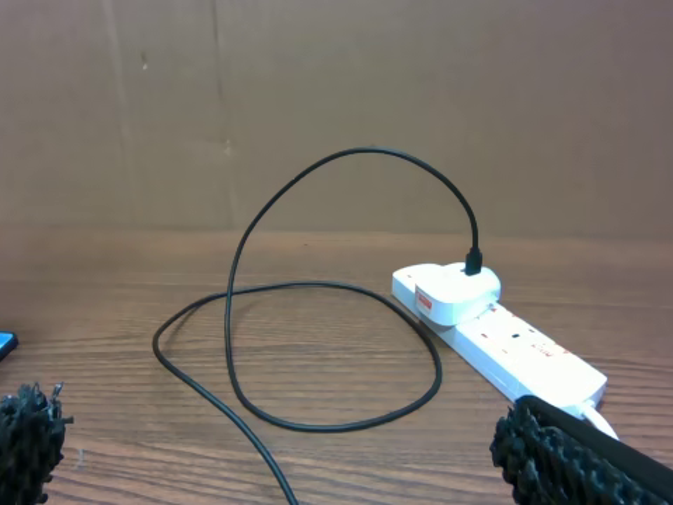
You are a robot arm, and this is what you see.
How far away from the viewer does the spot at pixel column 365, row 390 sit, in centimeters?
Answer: Roughly 35.7 cm.
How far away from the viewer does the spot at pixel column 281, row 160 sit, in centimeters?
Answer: Roughly 60.0 cm.
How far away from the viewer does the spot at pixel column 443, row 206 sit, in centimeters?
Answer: Roughly 61.9 cm.
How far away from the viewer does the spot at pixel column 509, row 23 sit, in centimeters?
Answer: Roughly 52.5 cm.
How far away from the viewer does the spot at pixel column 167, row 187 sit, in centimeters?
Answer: Roughly 62.2 cm.
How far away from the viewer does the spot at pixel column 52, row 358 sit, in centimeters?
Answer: Roughly 38.0 cm.
